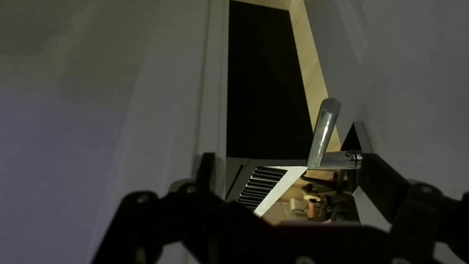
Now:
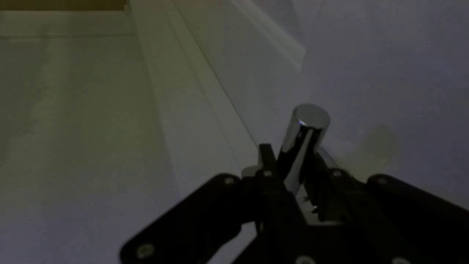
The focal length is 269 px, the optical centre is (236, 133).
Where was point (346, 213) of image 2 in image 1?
on the gripper
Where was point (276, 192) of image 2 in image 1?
on the gripper
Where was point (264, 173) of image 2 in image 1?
on the gripper
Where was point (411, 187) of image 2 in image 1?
on the gripper
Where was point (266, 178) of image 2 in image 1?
on the gripper
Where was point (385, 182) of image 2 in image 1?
on the gripper
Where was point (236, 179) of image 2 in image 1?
on the gripper
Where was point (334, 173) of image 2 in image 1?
on the gripper
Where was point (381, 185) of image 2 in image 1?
on the gripper
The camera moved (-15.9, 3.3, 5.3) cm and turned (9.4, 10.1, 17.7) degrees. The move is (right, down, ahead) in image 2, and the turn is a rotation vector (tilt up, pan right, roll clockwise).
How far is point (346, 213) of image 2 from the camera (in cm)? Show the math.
Match in image 1: it moves with the camera, so can't triangulate
Estimated depth ≈ 9.5 cm
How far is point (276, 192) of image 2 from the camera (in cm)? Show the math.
Match in image 1: it moves with the camera, so can't triangulate
Estimated depth ≈ 10.5 cm
